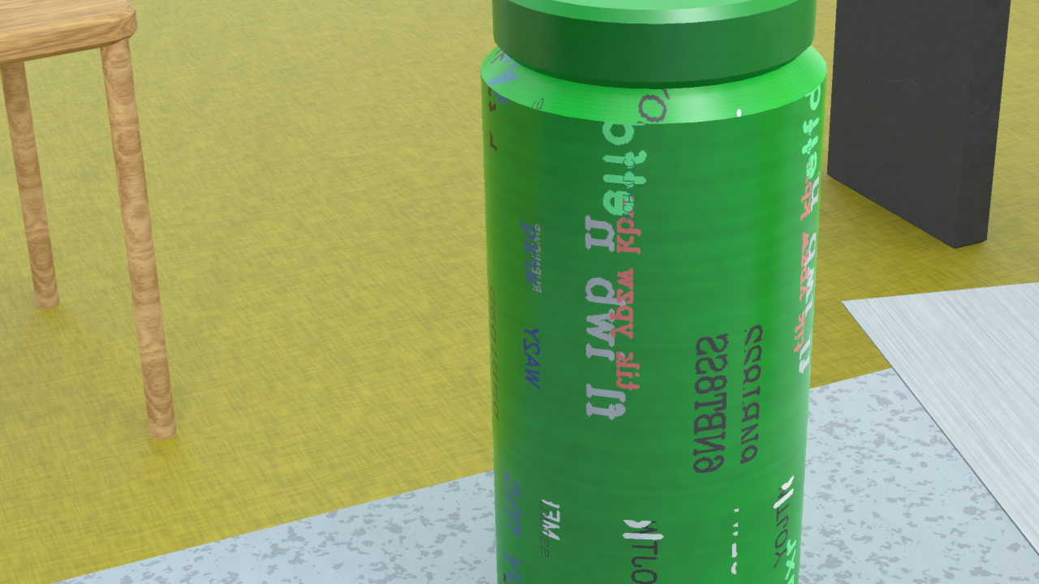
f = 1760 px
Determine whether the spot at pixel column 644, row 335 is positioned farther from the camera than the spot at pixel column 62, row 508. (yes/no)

no

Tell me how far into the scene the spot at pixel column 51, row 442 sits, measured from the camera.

184.3 cm

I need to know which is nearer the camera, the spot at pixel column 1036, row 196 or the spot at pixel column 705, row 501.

the spot at pixel column 705, row 501

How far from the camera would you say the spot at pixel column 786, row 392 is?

35.9 cm

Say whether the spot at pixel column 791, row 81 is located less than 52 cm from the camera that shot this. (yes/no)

yes

